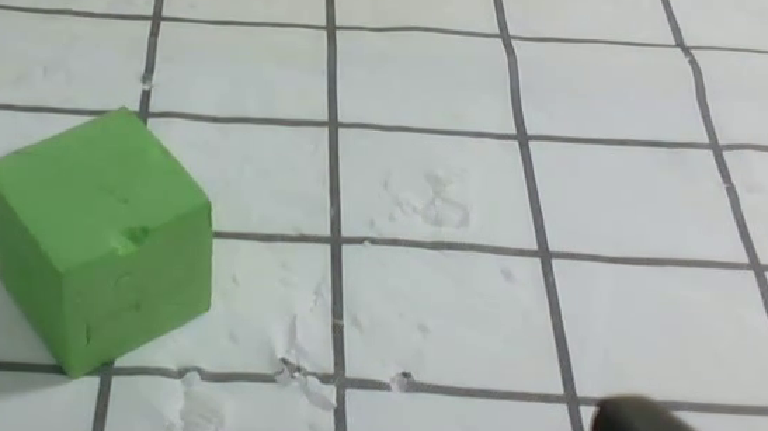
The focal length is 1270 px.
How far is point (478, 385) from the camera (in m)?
0.26
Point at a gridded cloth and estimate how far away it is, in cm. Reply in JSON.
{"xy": [713, 131], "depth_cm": 32.5}
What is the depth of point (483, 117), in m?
0.33
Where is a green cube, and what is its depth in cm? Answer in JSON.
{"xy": [98, 239], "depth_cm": 24.2}
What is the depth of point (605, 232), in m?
0.30
